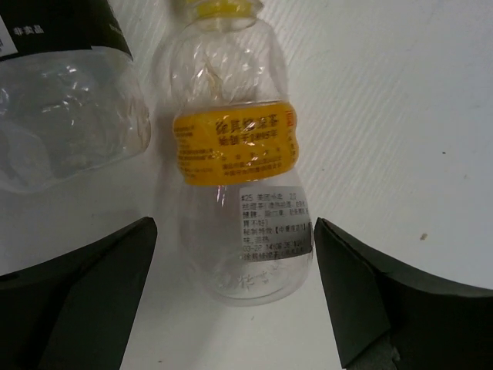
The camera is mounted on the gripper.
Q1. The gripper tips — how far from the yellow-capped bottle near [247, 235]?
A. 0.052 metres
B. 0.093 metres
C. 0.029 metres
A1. C

